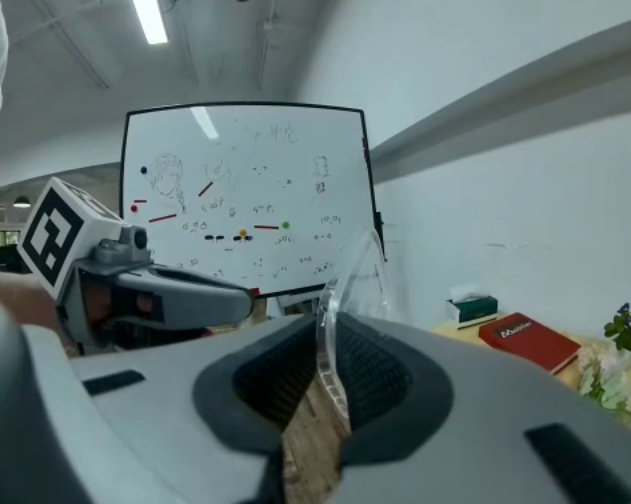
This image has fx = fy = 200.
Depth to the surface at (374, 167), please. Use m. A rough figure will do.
1.16m, roughly.

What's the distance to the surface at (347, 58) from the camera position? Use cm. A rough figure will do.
Approximately 89cm.

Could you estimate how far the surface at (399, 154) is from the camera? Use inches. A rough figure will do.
The depth is 36in.

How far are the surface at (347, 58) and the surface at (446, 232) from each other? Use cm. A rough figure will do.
121cm or so.

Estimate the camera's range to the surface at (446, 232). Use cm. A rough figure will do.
It's 76cm away.

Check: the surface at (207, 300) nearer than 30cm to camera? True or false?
True.

